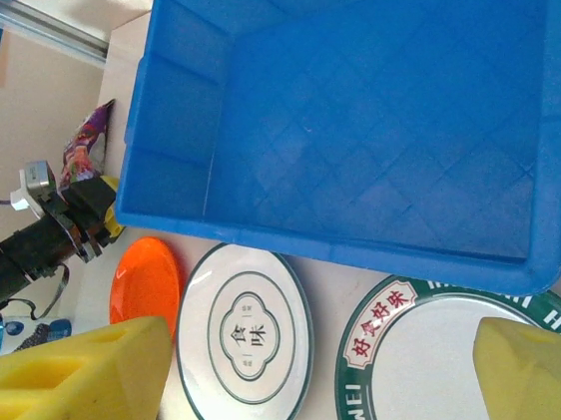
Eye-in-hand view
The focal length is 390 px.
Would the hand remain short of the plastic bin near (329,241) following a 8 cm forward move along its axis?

yep

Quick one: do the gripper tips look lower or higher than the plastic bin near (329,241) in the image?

lower

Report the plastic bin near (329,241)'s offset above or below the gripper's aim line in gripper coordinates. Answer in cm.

down 4.8

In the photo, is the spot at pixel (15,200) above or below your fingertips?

above

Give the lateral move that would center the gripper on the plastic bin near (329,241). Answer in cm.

right 0.4

